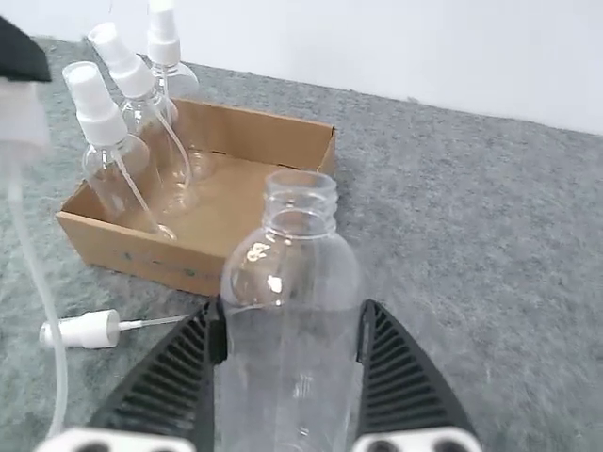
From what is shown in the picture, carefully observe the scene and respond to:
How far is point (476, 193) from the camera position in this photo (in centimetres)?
38.1

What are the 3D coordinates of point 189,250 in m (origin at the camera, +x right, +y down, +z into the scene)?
(-0.075, 0.015, 0.262)

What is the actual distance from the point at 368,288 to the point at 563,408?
0.140 meters

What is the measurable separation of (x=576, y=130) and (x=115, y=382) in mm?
489

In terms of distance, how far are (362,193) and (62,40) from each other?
464 mm

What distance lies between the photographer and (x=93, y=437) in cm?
7.1

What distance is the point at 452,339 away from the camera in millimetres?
288

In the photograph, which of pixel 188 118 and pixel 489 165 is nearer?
pixel 188 118

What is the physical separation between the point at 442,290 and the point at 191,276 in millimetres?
179

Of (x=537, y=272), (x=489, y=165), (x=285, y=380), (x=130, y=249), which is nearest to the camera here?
(x=285, y=380)

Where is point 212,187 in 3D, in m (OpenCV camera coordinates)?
(-0.087, -0.035, 0.375)

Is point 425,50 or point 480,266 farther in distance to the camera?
point 425,50

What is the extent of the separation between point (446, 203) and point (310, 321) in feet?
0.917

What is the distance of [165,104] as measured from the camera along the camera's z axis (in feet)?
1.037

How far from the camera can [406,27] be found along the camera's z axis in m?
0.433

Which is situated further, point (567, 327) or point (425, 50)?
point (425, 50)

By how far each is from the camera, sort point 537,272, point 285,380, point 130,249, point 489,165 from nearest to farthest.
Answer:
point 285,380
point 130,249
point 537,272
point 489,165

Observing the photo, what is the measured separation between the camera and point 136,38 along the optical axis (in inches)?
20.61

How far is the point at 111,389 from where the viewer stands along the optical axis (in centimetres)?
25.6

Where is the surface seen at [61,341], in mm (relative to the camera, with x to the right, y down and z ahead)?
(-154, 71, 264)

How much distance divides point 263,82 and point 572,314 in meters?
0.393

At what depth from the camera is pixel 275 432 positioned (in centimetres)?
13.3

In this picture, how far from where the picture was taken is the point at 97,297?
0.299 meters
